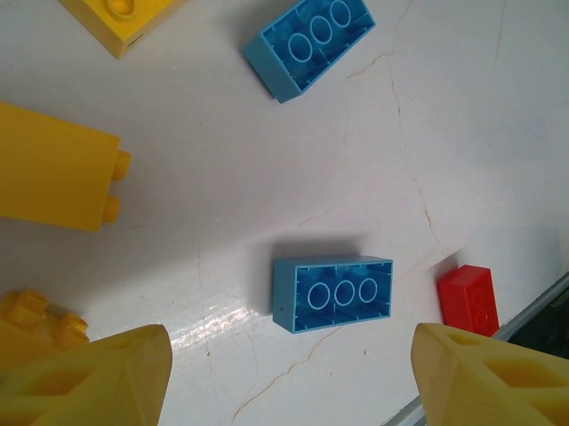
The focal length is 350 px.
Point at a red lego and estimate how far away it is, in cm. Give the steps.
Location: (467, 299)
Endpoints: (441, 306), (495, 297)
Apparent span = √((495 - 441)² + (306 - 297)²) = 55 px
Actual span ≈ 3.7 cm
Distance from the camera = focal length × actual span / apparent span = 350 × 3.7 / 55 = 23.5 cm
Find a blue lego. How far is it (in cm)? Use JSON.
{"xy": [318, 293], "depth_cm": 17.3}
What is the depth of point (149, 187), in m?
0.147
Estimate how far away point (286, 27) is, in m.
0.157
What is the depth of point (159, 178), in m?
0.149
